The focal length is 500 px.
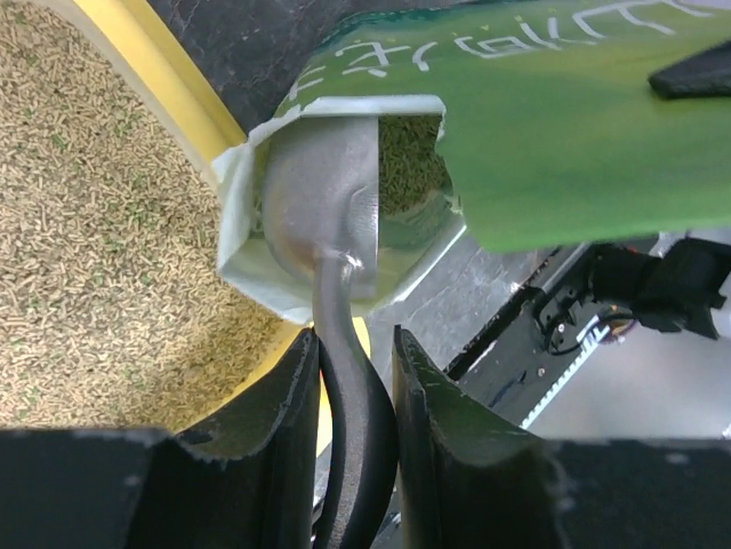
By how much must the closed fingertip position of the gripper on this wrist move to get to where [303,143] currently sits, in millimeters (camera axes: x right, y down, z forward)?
(-19, -63, 16)

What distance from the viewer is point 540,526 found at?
0.118 feet

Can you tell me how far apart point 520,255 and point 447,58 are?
0.361m

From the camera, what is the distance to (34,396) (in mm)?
325

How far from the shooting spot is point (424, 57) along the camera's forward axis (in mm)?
188

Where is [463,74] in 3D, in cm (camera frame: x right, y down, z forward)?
(3.4, -6.9, 17.0)

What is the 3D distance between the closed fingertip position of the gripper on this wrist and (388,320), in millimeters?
307

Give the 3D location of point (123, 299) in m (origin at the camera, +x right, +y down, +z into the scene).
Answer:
(-0.164, 0.017, 0.332)

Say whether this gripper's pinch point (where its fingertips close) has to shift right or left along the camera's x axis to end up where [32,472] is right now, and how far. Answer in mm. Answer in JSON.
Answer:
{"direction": "left", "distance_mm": 20}

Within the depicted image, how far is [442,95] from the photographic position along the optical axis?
6.29 inches

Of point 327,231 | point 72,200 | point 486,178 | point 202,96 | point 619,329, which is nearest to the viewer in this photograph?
point 486,178

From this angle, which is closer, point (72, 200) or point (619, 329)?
point (72, 200)

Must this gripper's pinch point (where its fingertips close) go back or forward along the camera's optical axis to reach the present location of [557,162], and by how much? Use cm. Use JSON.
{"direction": "back", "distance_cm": 1.9}

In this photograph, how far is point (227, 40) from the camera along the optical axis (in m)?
0.342

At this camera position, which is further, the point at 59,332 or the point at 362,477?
the point at 59,332

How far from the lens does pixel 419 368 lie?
0.355 ft

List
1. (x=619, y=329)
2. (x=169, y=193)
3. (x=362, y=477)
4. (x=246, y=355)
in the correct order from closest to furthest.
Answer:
1. (x=362, y=477)
2. (x=169, y=193)
3. (x=246, y=355)
4. (x=619, y=329)

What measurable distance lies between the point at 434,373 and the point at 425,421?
0.025 m

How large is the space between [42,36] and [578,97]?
30.1 cm

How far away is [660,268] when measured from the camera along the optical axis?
0.470 m

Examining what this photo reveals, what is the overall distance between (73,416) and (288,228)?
0.278 metres

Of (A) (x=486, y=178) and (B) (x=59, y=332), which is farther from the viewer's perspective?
(B) (x=59, y=332)

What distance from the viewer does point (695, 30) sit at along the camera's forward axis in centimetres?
17.3

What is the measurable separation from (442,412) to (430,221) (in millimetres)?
128

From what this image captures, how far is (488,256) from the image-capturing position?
0.493 metres

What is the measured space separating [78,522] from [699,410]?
918 millimetres

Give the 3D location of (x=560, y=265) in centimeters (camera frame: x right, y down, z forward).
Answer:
(21.6, -1.0, 54.7)
